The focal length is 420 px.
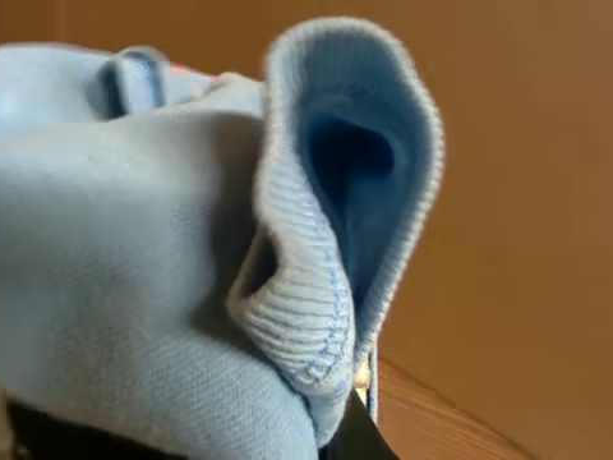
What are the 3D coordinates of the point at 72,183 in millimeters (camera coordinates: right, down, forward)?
(-38, -7, 65)

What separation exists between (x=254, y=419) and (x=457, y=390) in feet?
1.637

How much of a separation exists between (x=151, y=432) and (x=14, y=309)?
0.029 meters

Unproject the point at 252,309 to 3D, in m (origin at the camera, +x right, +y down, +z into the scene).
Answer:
(-0.008, 0.012, 0.062)

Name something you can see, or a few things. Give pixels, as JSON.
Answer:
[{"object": "ribbed collar", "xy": [330, 243]}]

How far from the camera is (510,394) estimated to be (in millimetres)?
468

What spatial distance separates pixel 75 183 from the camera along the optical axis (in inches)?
2.57

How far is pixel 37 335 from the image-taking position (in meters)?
0.063

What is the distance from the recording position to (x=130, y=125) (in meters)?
0.073

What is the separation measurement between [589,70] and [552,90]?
0.066 feet

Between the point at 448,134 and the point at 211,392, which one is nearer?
the point at 211,392

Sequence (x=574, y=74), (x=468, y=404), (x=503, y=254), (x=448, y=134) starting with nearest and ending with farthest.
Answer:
(x=574, y=74) → (x=448, y=134) → (x=503, y=254) → (x=468, y=404)

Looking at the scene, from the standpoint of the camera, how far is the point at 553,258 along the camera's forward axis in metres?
0.338

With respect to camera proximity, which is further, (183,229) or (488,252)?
(488,252)

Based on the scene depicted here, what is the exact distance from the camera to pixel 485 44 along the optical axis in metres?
0.254

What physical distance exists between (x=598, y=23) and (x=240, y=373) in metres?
0.276

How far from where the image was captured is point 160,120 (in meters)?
0.075

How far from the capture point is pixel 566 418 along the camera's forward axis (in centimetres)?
46.5
